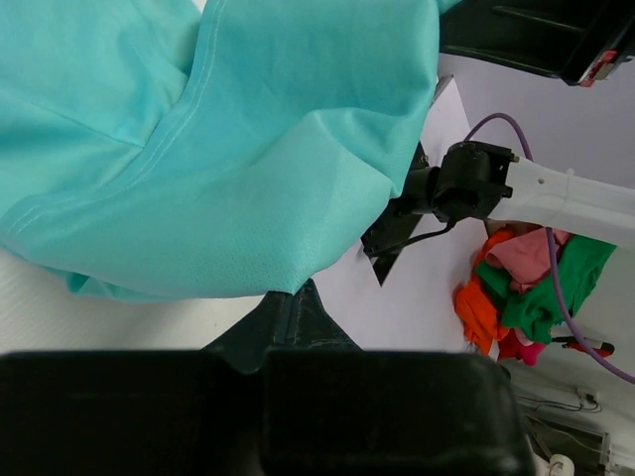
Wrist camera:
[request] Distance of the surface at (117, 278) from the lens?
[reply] 19.0 centimeters.
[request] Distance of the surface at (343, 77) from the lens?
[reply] 22.8 centimeters.
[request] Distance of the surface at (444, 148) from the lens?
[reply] 66.7 centimeters.
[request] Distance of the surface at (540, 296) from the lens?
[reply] 70.2 centimeters.
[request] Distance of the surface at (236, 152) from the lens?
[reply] 25.6 centimeters.
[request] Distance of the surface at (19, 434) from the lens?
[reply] 3.1 centimeters.
